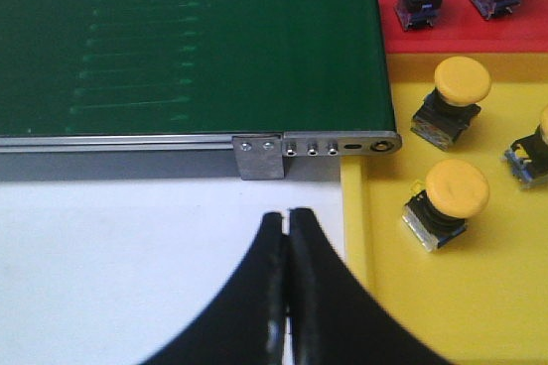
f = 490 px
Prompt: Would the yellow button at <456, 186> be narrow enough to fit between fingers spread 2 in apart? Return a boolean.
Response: True

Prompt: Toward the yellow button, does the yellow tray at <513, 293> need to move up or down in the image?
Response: Up.

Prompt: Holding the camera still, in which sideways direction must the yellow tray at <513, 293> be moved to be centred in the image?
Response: Left.

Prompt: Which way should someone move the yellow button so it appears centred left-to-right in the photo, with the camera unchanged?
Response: Left.

